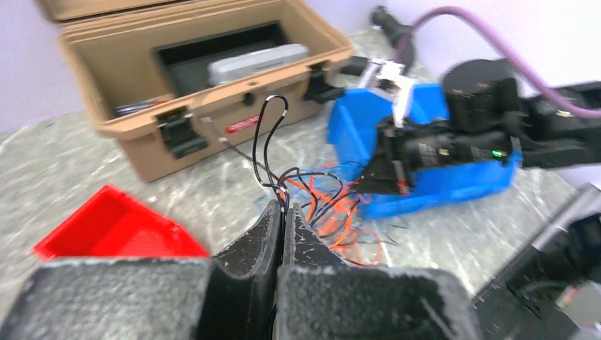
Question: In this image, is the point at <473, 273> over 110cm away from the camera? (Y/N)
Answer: N

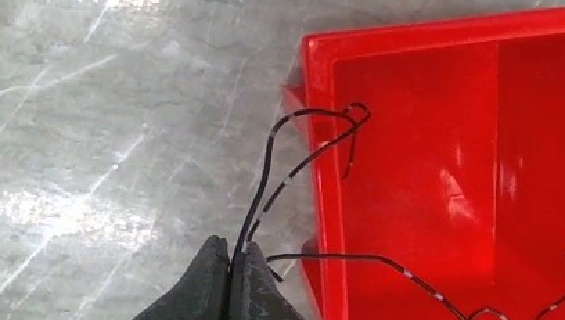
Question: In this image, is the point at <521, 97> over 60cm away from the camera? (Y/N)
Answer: N

